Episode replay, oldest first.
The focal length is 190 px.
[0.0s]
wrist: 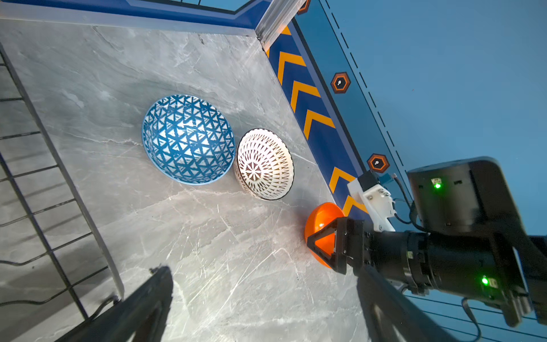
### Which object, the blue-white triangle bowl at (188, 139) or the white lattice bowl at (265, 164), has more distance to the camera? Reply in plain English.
The white lattice bowl is further away.

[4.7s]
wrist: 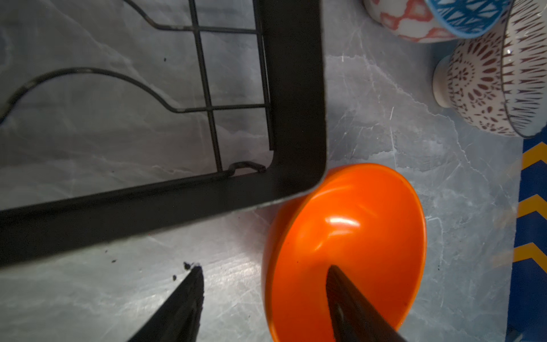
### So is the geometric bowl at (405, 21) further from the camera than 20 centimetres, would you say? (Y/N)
N

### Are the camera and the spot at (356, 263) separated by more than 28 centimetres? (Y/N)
N

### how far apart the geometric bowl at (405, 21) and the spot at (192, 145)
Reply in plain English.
roughly 15.4 centimetres

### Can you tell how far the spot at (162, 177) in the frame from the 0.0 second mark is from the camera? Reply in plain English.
Depth: 26.7 centimetres.

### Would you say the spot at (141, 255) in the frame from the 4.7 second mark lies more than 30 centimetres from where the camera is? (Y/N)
N

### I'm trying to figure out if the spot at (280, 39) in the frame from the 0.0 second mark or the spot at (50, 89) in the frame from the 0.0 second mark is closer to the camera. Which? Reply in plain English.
I'd say the spot at (50, 89) in the frame from the 0.0 second mark.

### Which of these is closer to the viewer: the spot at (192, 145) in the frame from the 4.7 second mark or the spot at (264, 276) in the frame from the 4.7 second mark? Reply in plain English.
The spot at (264, 276) in the frame from the 4.7 second mark is the nearer one.

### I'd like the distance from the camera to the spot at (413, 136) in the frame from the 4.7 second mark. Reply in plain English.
19.5 centimetres from the camera.

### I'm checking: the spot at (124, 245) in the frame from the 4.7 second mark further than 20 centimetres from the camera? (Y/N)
N

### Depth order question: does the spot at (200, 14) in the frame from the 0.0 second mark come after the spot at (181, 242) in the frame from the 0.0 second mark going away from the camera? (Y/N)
Y

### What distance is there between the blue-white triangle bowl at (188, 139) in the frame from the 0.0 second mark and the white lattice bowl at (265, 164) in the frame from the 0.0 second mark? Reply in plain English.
Roughly 13.9 centimetres in a straight line.

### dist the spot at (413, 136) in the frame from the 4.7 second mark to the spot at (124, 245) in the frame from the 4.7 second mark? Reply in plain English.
approx 25.9 centimetres

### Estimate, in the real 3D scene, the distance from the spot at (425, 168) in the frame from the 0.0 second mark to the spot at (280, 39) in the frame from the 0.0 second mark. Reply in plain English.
Around 46.5 centimetres.

